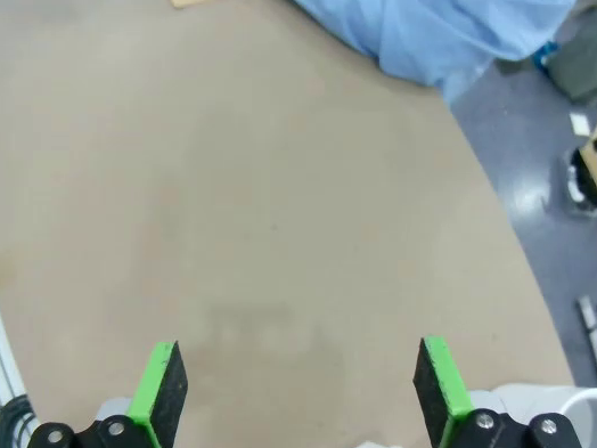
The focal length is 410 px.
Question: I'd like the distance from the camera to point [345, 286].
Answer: Looking through the camera, point [345, 286] is about 42.6 centimetres away.

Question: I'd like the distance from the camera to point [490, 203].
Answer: Looking through the camera, point [490, 203] is about 48.3 centimetres away.

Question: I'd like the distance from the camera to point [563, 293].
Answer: Looking through the camera, point [563, 293] is about 148.8 centimetres away.

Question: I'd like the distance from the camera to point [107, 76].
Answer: Looking through the camera, point [107, 76] is about 44.2 centimetres away.

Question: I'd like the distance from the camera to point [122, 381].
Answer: Looking through the camera, point [122, 381] is about 36.5 centimetres away.

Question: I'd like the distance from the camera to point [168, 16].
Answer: Looking through the camera, point [168, 16] is about 47.5 centimetres away.

